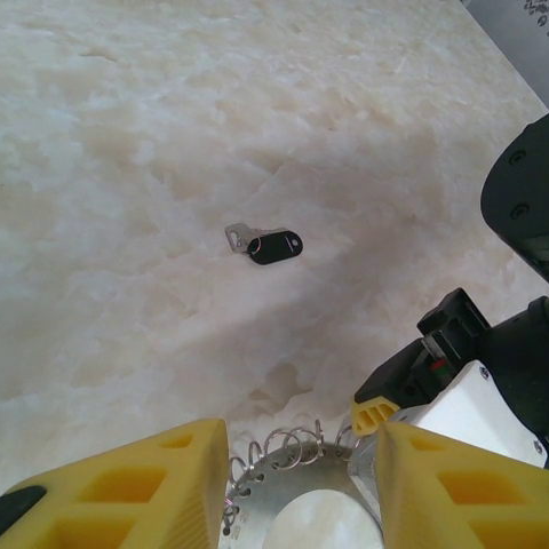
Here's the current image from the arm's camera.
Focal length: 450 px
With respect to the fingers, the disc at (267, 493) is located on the left.
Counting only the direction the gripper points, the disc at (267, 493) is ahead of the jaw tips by 115 mm.
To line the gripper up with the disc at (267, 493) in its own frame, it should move 21 mm to the left and 161 mm down.
